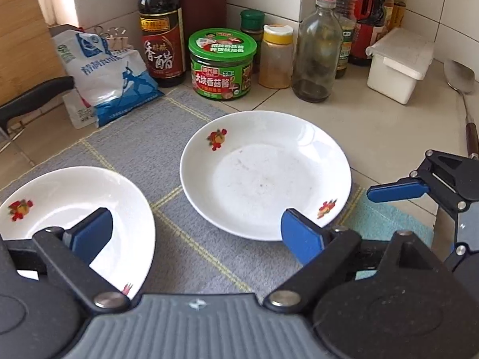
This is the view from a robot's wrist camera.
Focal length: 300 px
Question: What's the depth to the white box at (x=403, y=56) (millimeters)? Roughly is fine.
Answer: around 417 millimeters

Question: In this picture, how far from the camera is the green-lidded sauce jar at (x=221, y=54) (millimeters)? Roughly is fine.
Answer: around 406 millimeters

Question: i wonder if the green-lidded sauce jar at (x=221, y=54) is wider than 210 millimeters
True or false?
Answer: false

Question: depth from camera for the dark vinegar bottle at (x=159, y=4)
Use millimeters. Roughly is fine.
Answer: around 407 millimeters

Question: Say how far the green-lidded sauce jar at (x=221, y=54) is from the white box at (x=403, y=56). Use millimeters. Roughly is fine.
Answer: around 331 millimeters

